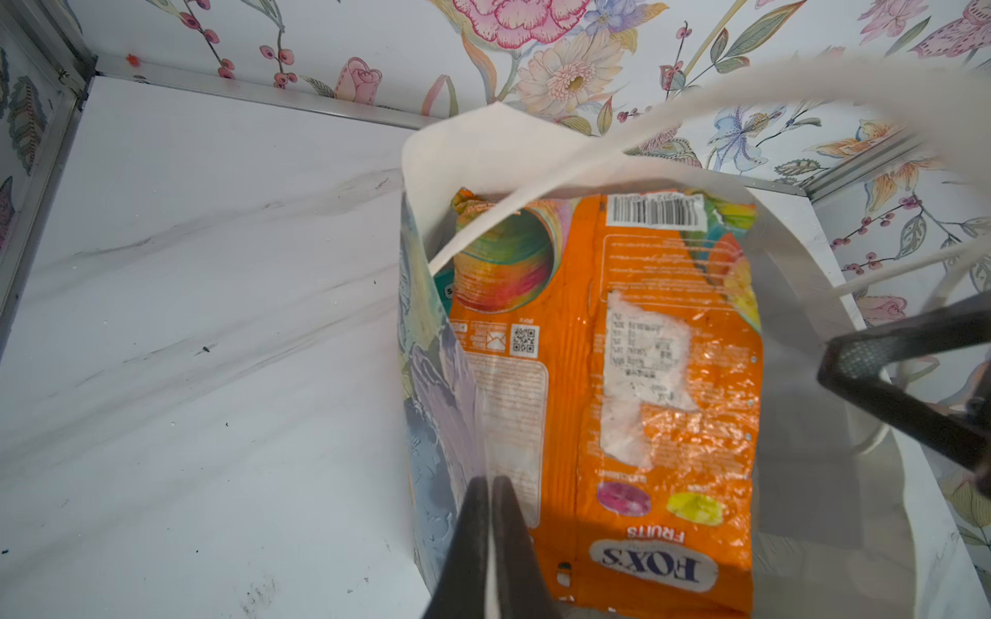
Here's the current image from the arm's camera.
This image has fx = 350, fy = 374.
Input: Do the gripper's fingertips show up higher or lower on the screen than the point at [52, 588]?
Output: higher
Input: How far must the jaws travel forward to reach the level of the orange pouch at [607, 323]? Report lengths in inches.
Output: 2.2 inches
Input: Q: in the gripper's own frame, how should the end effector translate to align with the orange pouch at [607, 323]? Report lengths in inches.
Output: 1.8 inches to the right / 0.8 inches up
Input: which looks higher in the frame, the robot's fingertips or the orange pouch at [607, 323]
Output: the orange pouch at [607, 323]
